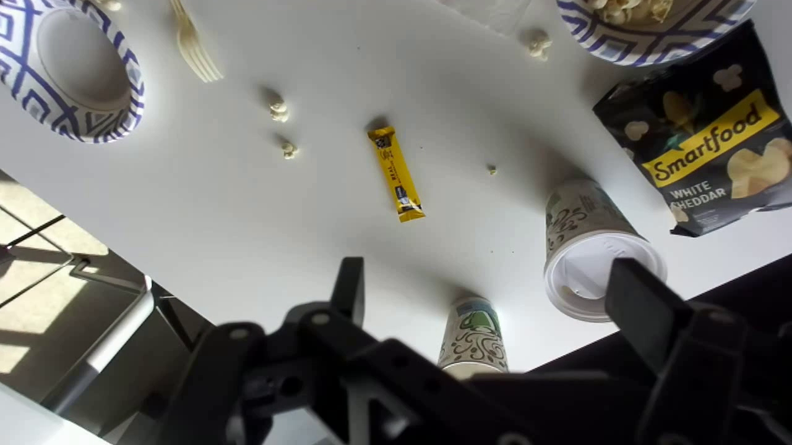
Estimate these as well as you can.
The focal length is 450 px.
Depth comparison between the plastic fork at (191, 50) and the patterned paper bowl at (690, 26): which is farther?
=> plastic fork
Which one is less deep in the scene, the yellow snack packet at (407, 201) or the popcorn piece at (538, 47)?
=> popcorn piece
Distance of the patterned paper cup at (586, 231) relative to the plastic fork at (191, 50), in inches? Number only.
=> 15.3
